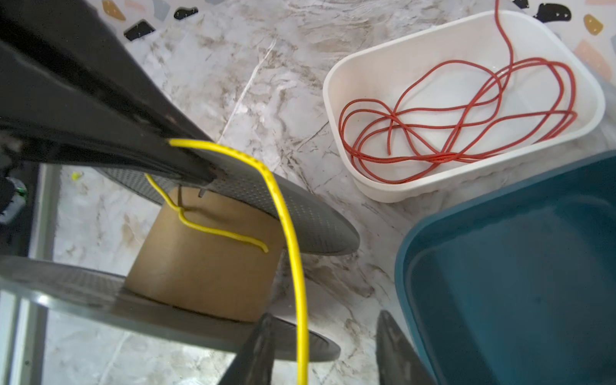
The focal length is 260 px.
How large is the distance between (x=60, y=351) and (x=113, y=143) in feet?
1.10

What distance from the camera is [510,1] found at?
1.137 ft

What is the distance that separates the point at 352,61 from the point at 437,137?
0.424ft

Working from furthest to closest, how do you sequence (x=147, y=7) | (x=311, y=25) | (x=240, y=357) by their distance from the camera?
(x=147, y=7), (x=311, y=25), (x=240, y=357)

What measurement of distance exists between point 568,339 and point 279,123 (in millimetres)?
356

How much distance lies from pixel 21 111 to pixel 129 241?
0.30 metres

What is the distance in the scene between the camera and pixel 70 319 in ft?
1.03

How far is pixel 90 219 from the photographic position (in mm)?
360

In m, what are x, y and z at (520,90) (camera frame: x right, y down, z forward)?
(0.248, -0.111, 0.279)

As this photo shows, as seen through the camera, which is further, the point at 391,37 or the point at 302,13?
the point at 302,13

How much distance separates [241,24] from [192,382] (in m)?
0.48

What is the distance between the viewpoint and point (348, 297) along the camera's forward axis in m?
0.26

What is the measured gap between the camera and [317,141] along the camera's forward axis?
1.079 ft

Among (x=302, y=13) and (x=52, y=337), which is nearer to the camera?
(x=52, y=337)

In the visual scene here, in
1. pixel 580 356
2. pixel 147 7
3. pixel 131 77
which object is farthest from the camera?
pixel 147 7

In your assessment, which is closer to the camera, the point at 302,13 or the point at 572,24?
the point at 572,24

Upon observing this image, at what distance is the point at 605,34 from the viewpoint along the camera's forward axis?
0.28m

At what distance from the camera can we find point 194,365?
26.8 cm

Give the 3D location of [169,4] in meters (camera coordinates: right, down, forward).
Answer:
(-0.275, -0.355, 0.522)

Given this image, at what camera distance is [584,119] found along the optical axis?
8.22 inches

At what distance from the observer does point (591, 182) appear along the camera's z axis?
219 millimetres

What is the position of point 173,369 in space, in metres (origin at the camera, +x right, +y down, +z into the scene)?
(-0.130, 0.160, 0.272)

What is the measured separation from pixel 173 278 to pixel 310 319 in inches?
6.21
